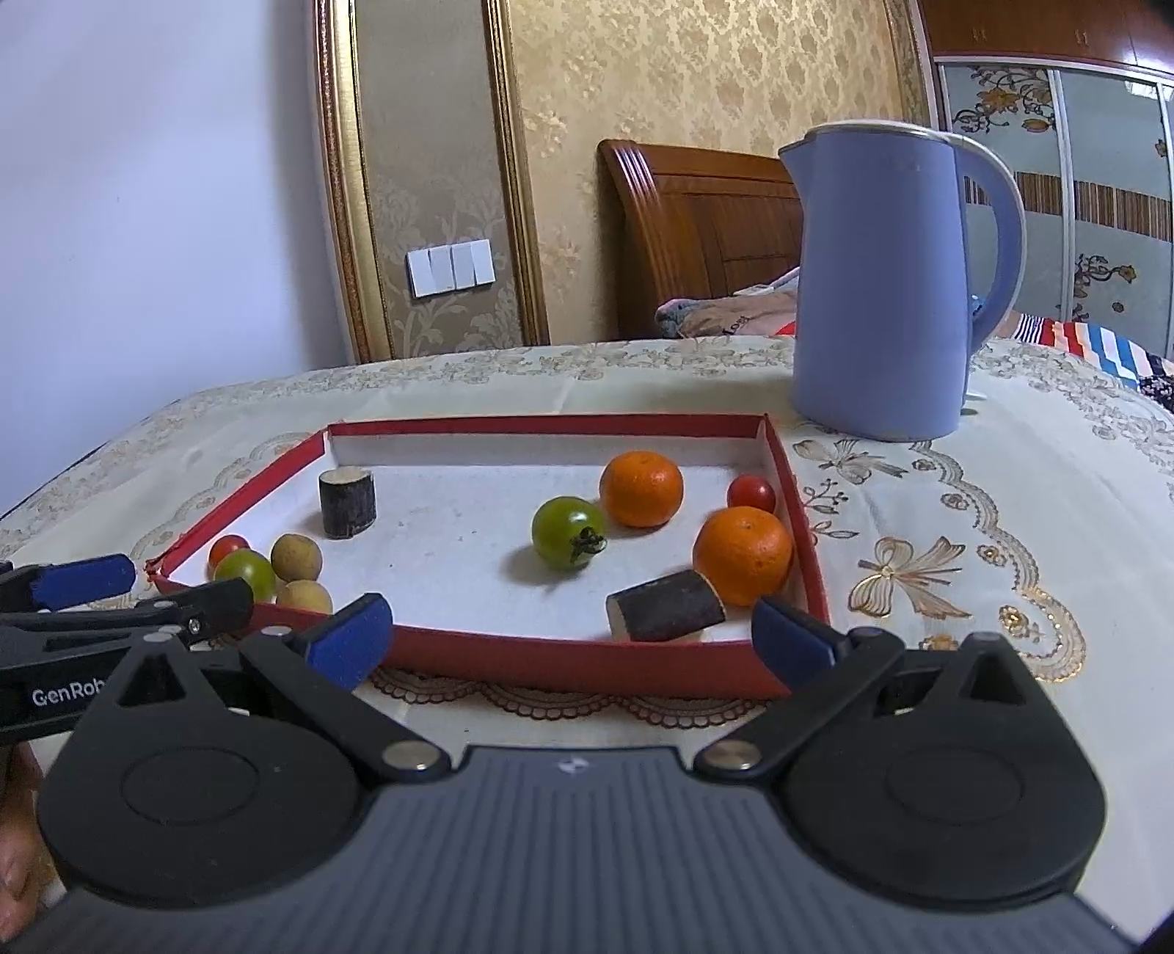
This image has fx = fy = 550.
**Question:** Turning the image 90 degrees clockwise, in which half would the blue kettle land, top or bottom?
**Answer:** bottom

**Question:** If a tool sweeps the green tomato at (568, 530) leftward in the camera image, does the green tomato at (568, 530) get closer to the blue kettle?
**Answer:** no

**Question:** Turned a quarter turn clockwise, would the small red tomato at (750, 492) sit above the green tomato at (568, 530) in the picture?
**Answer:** no

